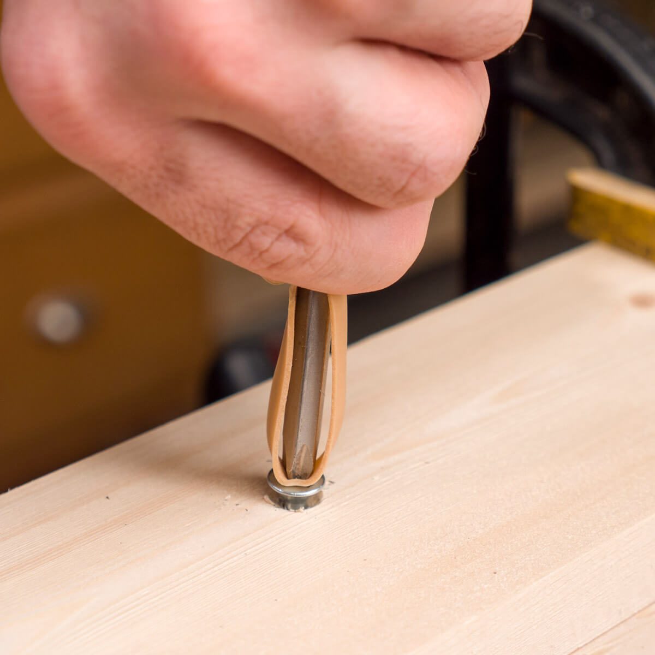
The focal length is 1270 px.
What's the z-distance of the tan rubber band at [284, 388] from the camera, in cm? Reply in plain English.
The scene depth at the tan rubber band at [284, 388] is 22.5cm.
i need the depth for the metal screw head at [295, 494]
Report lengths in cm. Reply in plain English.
From where the picture was taken, the metal screw head at [295, 494] is about 23.2cm away.
